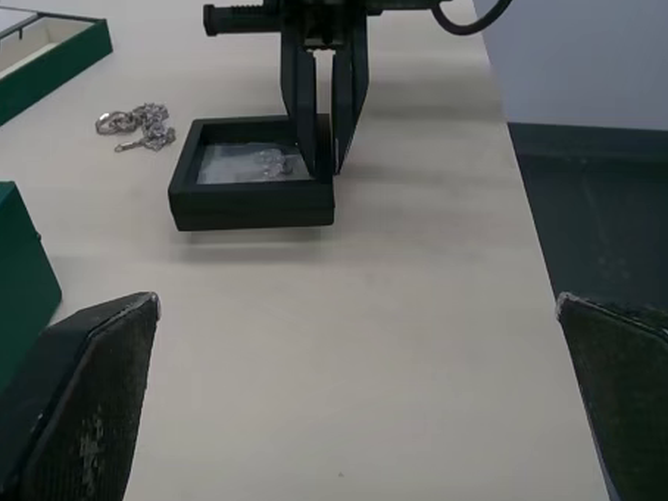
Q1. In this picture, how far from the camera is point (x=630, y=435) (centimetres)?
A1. Approximately 8.2 centimetres.

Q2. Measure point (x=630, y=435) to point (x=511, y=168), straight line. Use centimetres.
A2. About 22.8 centimetres apart.

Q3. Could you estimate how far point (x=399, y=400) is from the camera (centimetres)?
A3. 19.6 centimetres or so.

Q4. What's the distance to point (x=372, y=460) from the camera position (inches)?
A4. Roughly 7.1 inches.

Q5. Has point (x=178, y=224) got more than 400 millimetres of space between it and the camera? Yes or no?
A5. no

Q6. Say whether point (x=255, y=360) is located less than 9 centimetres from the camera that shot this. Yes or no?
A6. no

